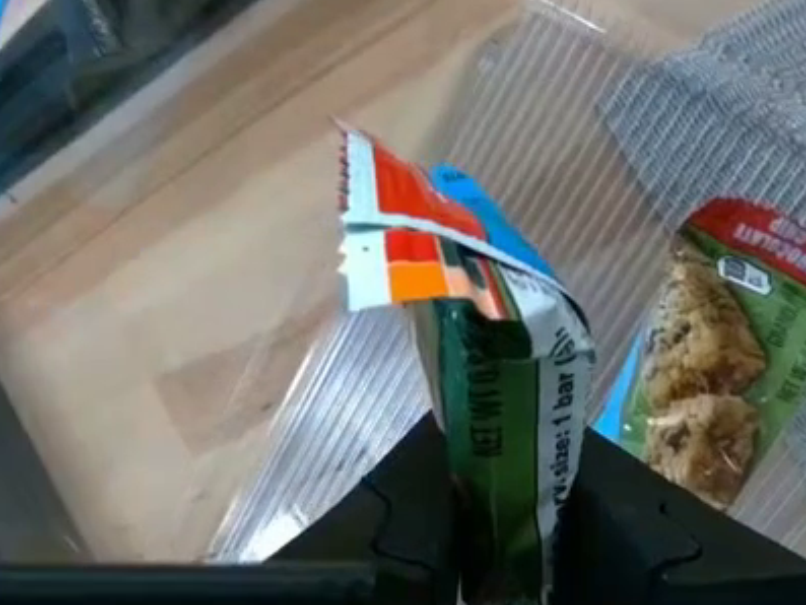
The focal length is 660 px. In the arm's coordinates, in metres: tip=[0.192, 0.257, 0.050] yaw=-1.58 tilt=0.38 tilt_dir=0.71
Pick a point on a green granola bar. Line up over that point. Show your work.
Green granola bar: pixel (490, 366)
Spot straight below the gripper: (506, 436)
Error right in the picture ~ 0.006 m (measured parallel to the ground, though from here the point appears left of the landing spot)
Error up in the picture ~ 0.017 m
Picture right, in the arm's axes = (cos(yaw), sin(yaw)) = (cos(-1.58), sin(-1.58)) = (-0.009, -1.000)
Picture up, in the arm's axes = (-sin(yaw), cos(yaw)) = (1.000, -0.009)
Move = error right * picture right + error up * picture up = 0.006 * (-0.009, -1.000) + 0.017 * (1.000, -0.009) = (0.017, -0.006) m
Goal = tip + move = (0.192, 0.257) + (0.017, -0.006) = (0.209, 0.251) m
Distance to move = sqrt(0.017**2 + (-0.006)**2) = 0.018 m
Lined up before the move (within 0.02 m)? 0.018 < 0.02, so yes
